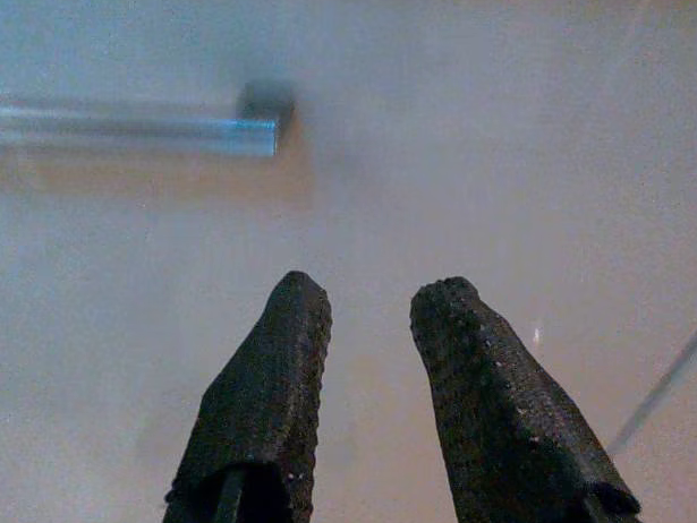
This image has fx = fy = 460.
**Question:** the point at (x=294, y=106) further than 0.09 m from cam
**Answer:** Yep.

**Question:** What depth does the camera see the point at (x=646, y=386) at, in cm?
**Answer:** I'd estimate 25.3 cm.

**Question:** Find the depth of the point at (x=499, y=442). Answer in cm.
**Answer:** About 6.4 cm.

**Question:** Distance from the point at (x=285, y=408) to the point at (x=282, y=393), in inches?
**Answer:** I'd say 0.1 in.

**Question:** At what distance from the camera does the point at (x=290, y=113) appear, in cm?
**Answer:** I'd estimate 16.5 cm.

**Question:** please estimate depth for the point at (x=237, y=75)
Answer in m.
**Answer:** It's 0.158 m away.

